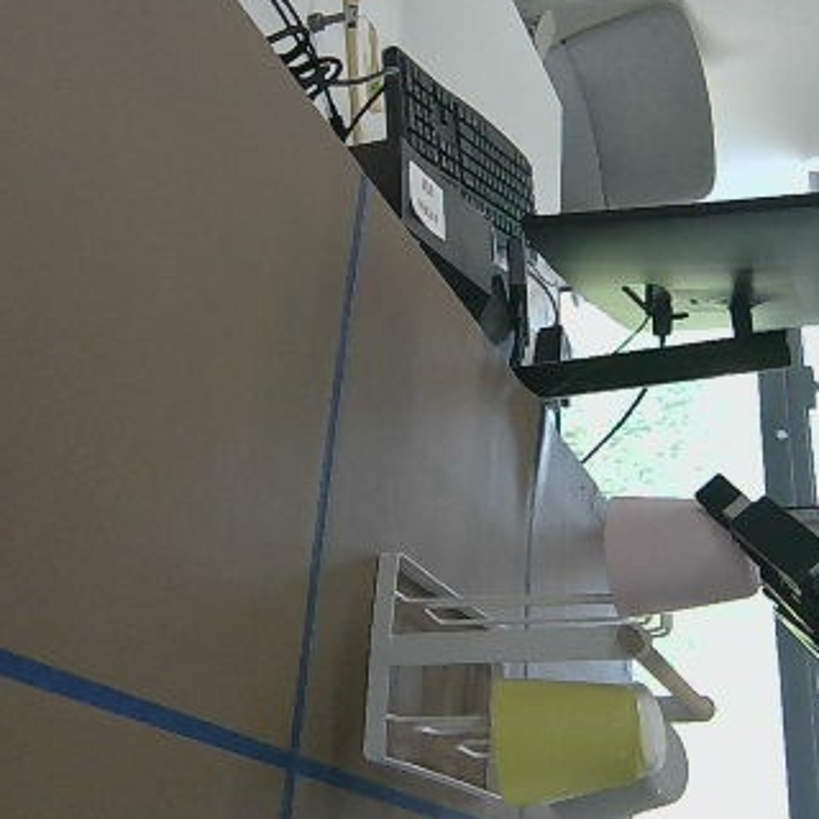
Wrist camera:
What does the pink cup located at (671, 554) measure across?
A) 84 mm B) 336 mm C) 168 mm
A
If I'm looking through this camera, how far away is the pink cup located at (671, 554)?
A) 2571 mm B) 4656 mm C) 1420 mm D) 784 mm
D
